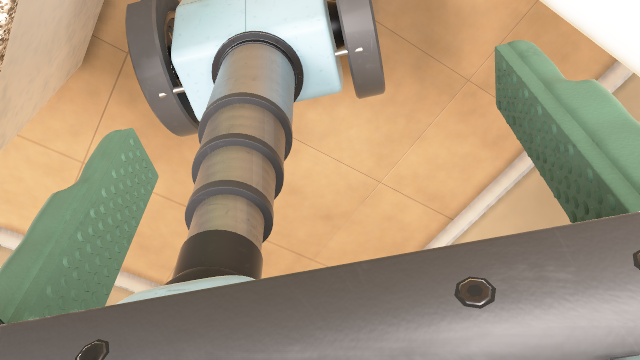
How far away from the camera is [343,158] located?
1638 millimetres

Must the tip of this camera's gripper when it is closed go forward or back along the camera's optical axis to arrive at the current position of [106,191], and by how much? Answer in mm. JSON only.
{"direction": "back", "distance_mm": 22}

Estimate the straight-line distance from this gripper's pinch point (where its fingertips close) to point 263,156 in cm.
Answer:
58.9

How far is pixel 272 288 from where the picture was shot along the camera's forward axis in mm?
67

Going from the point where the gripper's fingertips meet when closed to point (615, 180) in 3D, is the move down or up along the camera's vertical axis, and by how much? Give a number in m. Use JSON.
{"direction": "down", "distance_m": 0.020}

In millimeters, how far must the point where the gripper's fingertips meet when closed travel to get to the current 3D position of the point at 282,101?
724

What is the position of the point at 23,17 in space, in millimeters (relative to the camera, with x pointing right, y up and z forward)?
(-486, 267, 801)

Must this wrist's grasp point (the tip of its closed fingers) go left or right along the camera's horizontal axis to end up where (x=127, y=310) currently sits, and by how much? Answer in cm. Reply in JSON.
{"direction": "left", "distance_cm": 2.5}

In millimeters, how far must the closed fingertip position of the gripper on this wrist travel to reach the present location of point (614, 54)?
522

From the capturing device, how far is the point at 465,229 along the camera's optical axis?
1746mm

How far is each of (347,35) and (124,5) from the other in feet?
2.24

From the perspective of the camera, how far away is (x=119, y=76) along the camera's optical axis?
4.754 ft

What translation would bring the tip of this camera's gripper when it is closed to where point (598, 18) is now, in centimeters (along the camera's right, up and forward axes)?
(28.8, 14.6, 35.0)

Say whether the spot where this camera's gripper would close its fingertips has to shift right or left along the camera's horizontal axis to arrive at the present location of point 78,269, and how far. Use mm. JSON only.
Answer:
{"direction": "left", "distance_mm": 53}

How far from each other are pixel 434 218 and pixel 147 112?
1062 mm

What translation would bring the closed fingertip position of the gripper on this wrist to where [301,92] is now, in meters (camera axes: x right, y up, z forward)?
(-0.039, 0.174, 0.932)

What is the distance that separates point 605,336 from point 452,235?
1793 millimetres

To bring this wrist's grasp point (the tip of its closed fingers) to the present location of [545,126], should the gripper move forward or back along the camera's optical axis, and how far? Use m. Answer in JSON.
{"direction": "back", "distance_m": 0.042}

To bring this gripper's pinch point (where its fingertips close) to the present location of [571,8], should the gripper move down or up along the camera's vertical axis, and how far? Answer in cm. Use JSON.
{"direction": "up", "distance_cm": 15.5}

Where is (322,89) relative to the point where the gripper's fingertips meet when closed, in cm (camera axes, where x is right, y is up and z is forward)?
(0.8, 18.0, 92.8)
